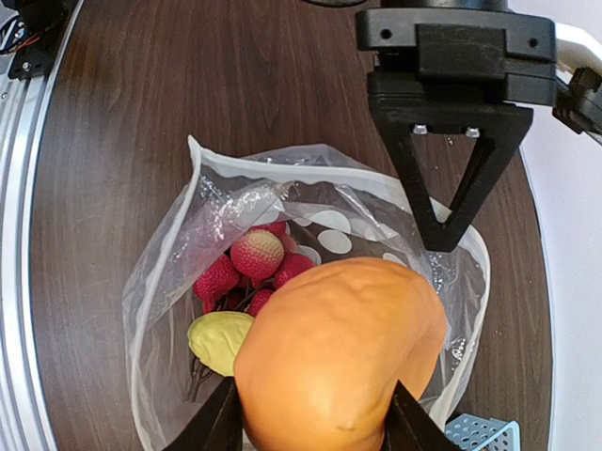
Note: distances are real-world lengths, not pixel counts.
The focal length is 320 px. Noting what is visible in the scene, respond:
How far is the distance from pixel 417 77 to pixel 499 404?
0.461 m

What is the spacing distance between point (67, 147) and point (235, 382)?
13.18 inches

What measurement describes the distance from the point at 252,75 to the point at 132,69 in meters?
0.150

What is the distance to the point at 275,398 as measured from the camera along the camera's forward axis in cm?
7.0

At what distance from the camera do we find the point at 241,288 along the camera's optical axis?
0.837 feet

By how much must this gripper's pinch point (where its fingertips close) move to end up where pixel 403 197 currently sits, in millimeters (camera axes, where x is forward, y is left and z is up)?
(54, -45, 67)

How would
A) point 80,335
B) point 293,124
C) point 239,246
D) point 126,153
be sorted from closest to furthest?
1. point 239,246
2. point 80,335
3. point 126,153
4. point 293,124

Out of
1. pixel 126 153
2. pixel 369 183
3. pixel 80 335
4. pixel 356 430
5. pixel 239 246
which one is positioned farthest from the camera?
pixel 126 153

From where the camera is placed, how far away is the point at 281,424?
68mm

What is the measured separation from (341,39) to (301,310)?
0.433 meters

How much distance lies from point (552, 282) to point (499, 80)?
516mm

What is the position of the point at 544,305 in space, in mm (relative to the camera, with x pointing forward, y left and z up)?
(405, -387, -133)

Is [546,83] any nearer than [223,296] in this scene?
Yes

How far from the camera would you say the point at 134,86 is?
1.020ft

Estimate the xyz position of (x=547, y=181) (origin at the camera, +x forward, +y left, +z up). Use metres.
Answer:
(0.430, -0.411, 0.071)

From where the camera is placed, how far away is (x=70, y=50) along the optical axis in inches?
11.67

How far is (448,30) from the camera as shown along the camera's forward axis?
75 mm

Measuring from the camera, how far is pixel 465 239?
14.5 centimetres

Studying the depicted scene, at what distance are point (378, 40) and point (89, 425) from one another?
377 mm

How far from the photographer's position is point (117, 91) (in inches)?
11.96

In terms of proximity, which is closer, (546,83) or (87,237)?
(546,83)

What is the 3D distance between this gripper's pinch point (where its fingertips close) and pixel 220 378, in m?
0.217

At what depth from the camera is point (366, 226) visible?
0.175m

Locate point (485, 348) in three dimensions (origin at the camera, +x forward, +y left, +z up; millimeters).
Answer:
(357, -240, -166)

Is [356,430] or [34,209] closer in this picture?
[356,430]

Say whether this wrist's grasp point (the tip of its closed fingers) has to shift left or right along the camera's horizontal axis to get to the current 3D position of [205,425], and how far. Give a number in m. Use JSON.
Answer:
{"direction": "left", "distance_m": 0.026}

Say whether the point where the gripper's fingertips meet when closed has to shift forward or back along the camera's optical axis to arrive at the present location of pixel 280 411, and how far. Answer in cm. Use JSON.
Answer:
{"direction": "back", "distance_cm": 2.4}
